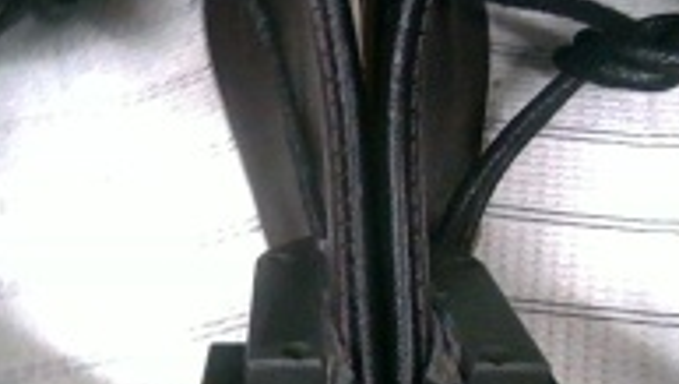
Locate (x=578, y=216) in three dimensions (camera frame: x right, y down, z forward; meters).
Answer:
(0.045, 0.005, 0.148)

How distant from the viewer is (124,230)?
5.65 inches

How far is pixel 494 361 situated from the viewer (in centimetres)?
7.4

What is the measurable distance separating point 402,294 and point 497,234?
73mm

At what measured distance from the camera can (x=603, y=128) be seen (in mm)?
151

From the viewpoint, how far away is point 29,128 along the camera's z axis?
0.505 ft

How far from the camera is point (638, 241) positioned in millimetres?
146

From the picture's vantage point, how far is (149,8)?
0.15 m

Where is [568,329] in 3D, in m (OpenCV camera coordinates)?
(0.042, 0.026, 0.142)

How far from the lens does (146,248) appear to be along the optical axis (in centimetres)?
14.1

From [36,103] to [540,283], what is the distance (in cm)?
10.6

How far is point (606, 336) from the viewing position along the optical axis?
0.464 feet

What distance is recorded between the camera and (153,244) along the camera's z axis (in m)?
0.14

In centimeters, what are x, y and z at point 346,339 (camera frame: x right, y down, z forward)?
(0.1, 1.5, 7.8)
